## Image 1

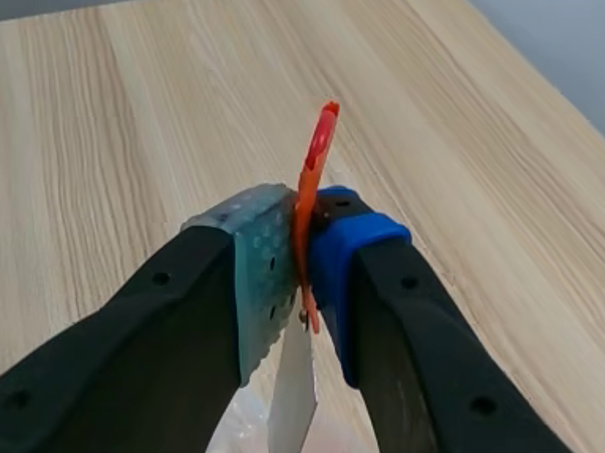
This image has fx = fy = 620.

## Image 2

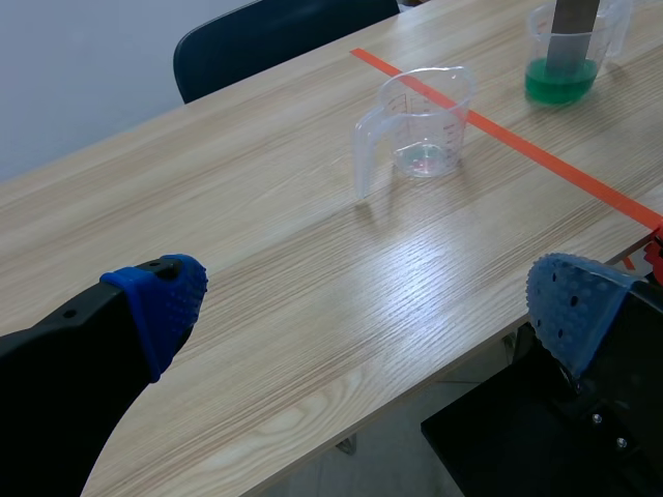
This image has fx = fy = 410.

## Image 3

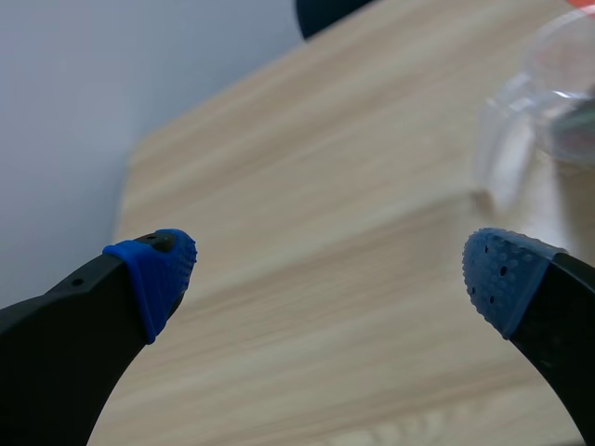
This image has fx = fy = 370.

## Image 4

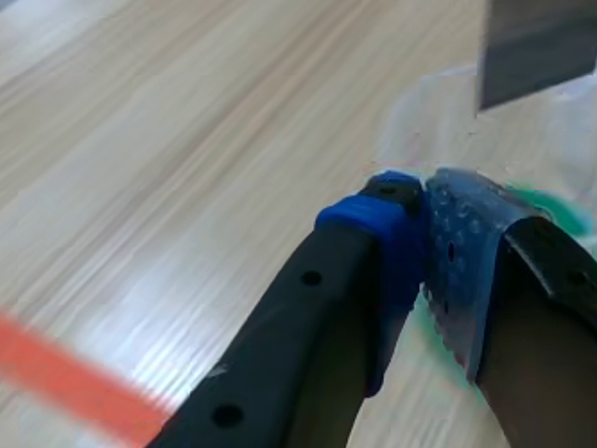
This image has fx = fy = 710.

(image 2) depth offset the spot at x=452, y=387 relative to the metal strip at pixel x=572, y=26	55.2 centimeters
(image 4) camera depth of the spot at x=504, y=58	18.3 centimeters
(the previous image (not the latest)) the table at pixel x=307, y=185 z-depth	41.8 centimeters
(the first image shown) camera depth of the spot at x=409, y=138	53.4 centimeters
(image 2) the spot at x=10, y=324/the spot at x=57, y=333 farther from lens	the spot at x=10, y=324
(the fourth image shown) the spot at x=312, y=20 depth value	43.8 centimeters
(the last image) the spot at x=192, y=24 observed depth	45.1 centimeters
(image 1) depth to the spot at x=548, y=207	48.6 centimeters
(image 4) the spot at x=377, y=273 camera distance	9.7 centimeters
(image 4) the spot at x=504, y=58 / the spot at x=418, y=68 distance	21.5 centimeters
